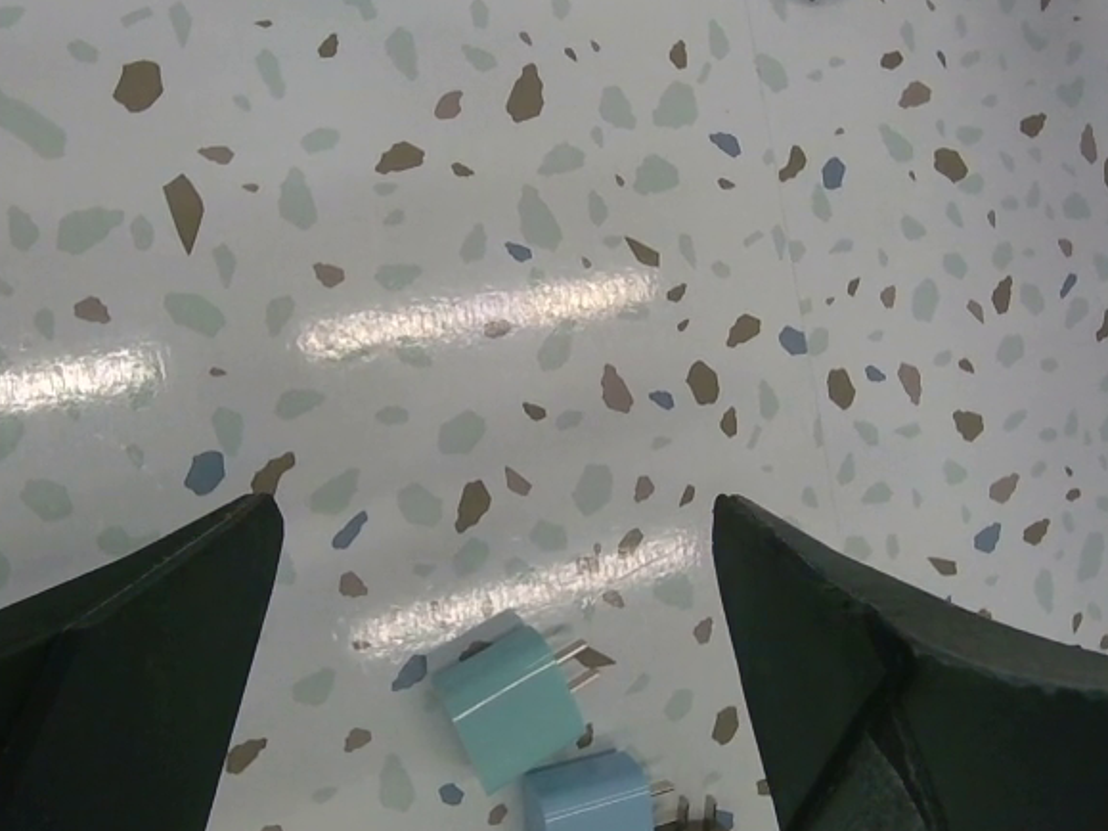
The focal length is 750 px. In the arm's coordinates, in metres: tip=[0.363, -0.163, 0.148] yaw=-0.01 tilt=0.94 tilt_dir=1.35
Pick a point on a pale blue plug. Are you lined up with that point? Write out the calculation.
Pale blue plug: at (508, 697)
Going straight down, the gripper lands at: (406, 477)
Offset right in the picture ≈ 0.033 m
Offset up in the picture ≈ -0.076 m
Picture right, in the arm's axes = (cos(yaw), sin(yaw)) = (cos(-0.01), sin(-0.01)) = (1.000, -0.010)
Picture up, in the arm's axes = (-sin(yaw), cos(yaw)) = (0.010, 1.000)
Move = offset right × picture right + offset up × picture up = 0.033 × (1.000, -0.010) + (-0.076) × (0.010, 1.000) = (0.032, -0.076) m
New position = tip + move = (0.363, -0.163) + (0.032, -0.076) = (0.395, -0.239) m
Length of the move = √(0.032² + (-0.076)²) = 0.082 m
Lined up (within 0.02 m)? 0.082 ≥ 0.02, so no
